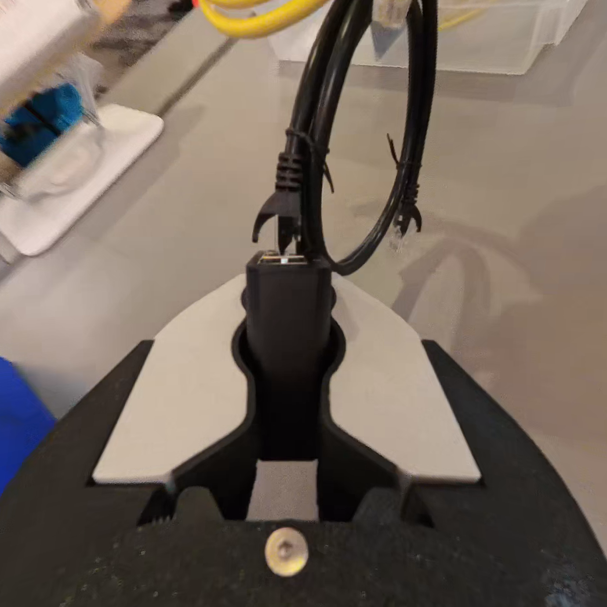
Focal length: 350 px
- Checking: how far is the spot at x=601, y=76 from my camera right now?
- ~25.9 cm
- Checking: how far is the spot at x=474, y=331 from my camera right now?
- ~20.2 cm
- Checking: how far is the spot at x=252, y=333 from my camera right now?
- ~8.7 cm
- Checking: how far is the spot at x=83, y=321 from my camera right now?
- ~30.7 cm
- Checking: how far is the spot at x=31, y=191 from my camera right now?
- ~43.8 cm
